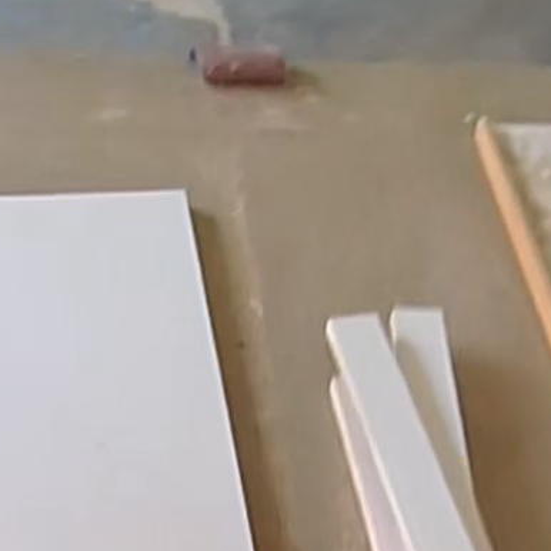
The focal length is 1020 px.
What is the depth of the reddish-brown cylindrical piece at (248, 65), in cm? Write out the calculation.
Edges: (198, 66), (289, 68)
Physical span ≈ 10.8 cm
Span in pixels = sqrt((289 - 198)^2 + (68 - 66)^2) = 91 px
Distance from the camera = focal length * physical span / span in pixels = 1020 * 10.8 / 91 = 121.1 cm
